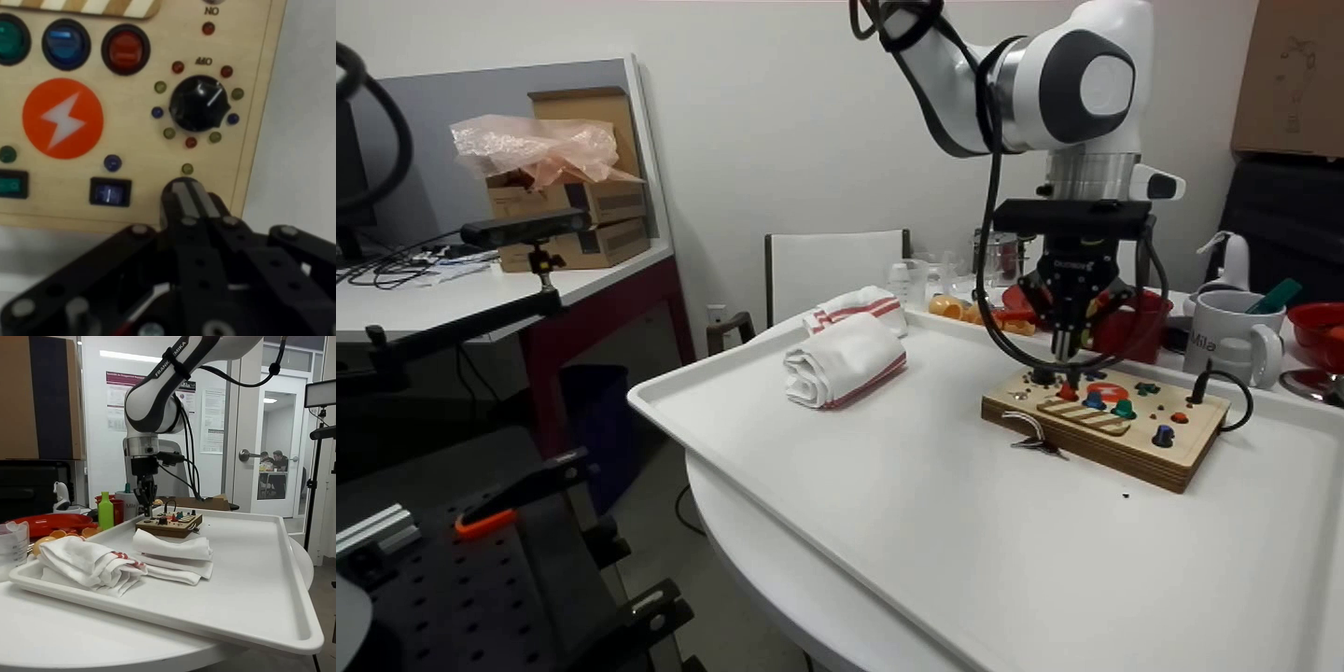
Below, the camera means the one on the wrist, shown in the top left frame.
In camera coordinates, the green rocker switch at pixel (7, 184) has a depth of seventeen centimetres.
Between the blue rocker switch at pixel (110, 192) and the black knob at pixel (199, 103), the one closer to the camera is the black knob.
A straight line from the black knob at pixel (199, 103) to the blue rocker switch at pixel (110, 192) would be six centimetres long.
